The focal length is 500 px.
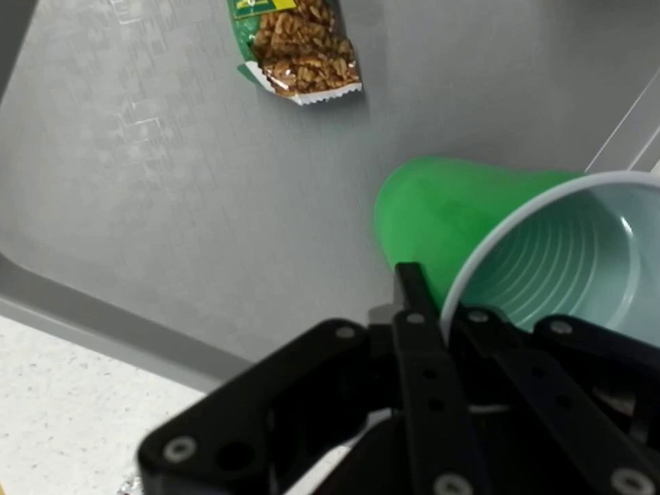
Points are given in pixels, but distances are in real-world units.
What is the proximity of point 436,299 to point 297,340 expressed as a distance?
1.82 inches

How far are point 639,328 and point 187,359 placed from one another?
209mm

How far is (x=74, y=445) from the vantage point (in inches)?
11.76

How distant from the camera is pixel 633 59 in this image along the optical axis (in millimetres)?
246

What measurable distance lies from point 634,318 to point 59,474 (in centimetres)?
32.0

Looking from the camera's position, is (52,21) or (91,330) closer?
(52,21)

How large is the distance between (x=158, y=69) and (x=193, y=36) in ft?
0.072

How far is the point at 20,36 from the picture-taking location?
0.213m

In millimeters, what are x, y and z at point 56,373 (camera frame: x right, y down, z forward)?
(-152, 70, 280)

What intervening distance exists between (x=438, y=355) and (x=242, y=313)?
7.33 inches

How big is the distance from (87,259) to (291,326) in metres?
0.112

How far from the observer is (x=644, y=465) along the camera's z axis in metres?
0.073

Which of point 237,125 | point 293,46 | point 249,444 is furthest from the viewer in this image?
point 237,125

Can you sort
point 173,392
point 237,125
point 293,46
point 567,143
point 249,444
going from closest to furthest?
1. point 249,444
2. point 293,46
3. point 237,125
4. point 567,143
5. point 173,392

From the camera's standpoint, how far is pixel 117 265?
25.7cm

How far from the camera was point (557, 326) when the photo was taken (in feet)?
0.397

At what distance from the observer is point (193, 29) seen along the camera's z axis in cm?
22.1

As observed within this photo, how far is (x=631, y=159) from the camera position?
0.253 m

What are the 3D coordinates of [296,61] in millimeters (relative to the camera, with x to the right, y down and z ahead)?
(-14, -80, 215)

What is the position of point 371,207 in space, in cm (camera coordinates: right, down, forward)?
(2.2, -2.1, 26.1)

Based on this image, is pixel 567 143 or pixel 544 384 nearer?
pixel 544 384

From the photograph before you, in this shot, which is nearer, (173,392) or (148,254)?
(148,254)

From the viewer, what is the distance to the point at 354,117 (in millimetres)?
242
